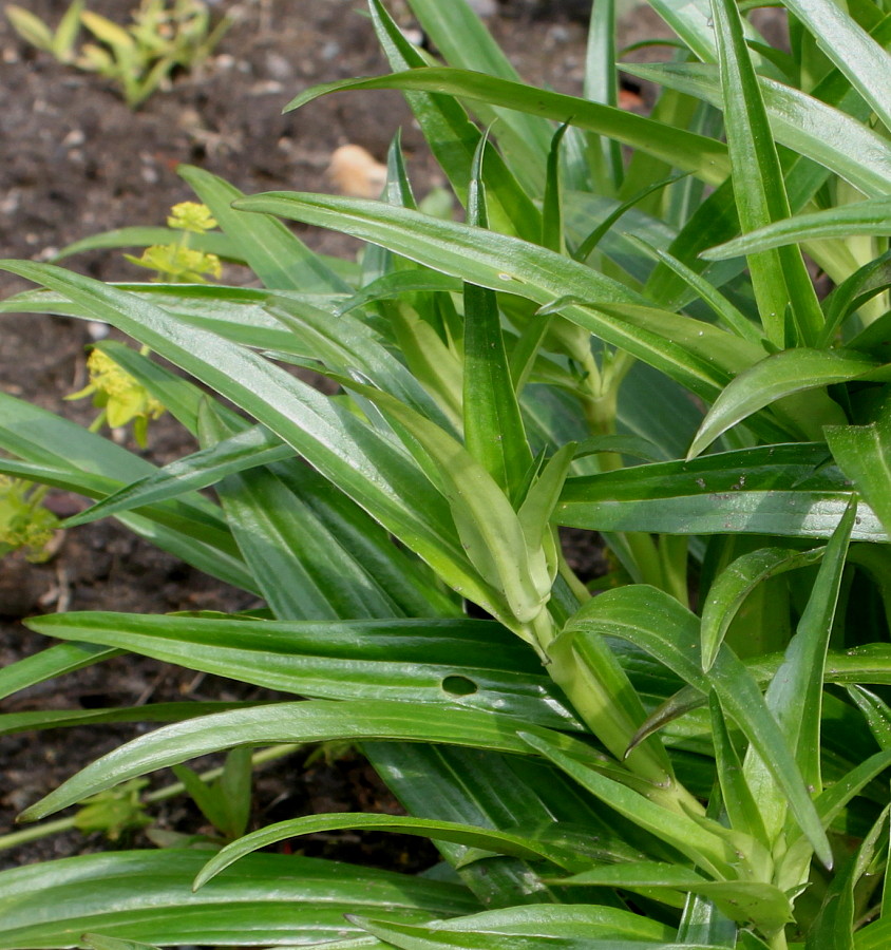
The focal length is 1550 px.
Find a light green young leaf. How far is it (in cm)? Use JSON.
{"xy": [283, 728], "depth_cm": 39.9}
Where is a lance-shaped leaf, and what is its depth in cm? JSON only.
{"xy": [341, 657], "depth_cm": 43.3}
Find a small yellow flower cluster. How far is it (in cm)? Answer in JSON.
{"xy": [117, 396], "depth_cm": 55.5}
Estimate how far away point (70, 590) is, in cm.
71.7
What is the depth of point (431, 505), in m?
0.422
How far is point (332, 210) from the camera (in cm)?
41.4
